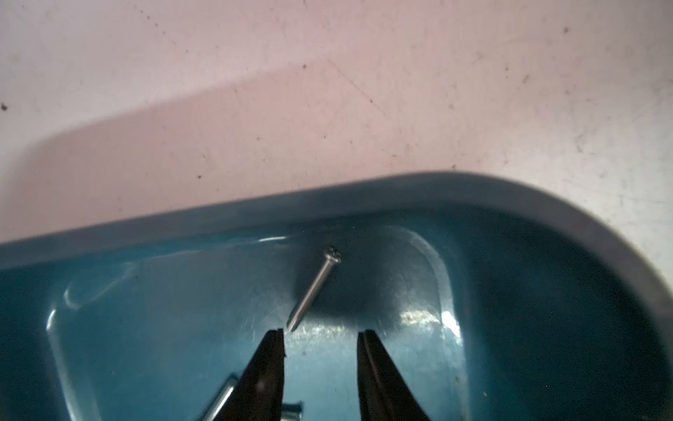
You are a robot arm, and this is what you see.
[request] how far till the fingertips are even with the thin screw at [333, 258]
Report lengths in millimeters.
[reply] 29 millimeters
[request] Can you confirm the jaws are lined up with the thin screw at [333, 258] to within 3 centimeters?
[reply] Yep
